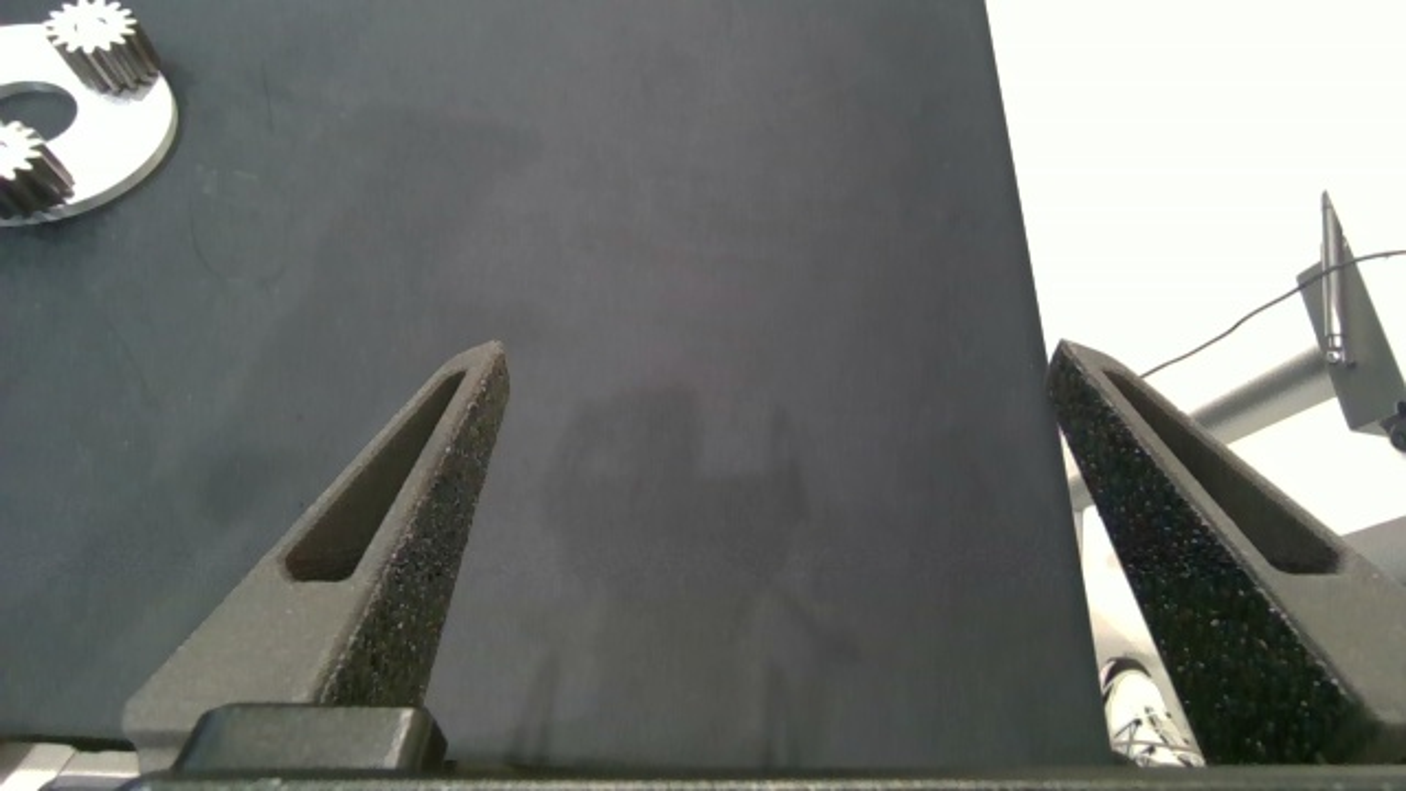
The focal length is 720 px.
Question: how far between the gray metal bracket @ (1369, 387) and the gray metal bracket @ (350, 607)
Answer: 778 mm

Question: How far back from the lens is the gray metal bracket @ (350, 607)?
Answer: 73 mm

